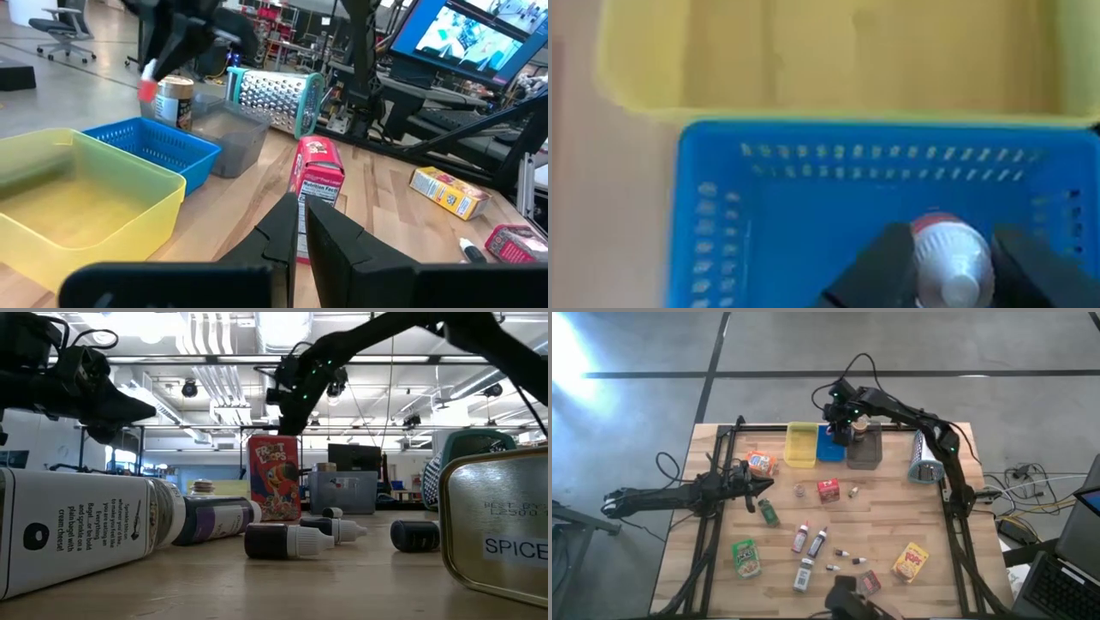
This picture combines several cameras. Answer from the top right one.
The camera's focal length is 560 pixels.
Which is nearer to us in this shot, the blue tray seen at (720, 248) or the small bottle seen at (952, 273)?
the small bottle
From where this photo was taken, how far away is point (713, 52)?
26.9 centimetres
Depth estimate for point (626, 49), please.
21.3 centimetres
depth of point (927, 177)
24.2 centimetres
Is point (575, 270) farther from the camera than point (734, 153)? True or false?
true
